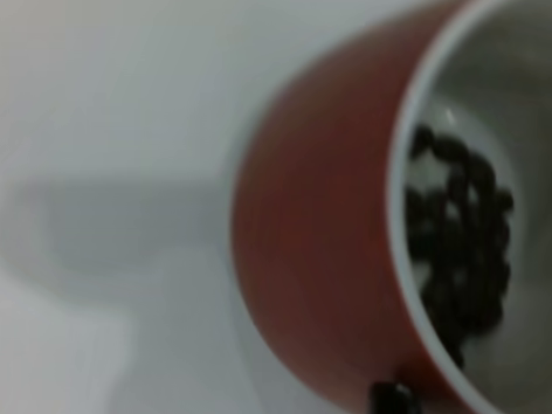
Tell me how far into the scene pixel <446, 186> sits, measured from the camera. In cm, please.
Depth: 20.1 centimeters.
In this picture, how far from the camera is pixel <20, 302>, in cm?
It's 17.2 centimeters away.
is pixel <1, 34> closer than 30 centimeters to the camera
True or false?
True
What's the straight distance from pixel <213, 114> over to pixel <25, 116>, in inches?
Estimated: 1.8 inches.
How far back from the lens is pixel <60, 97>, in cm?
17.7 centimeters or so.
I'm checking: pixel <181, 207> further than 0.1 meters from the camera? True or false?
True
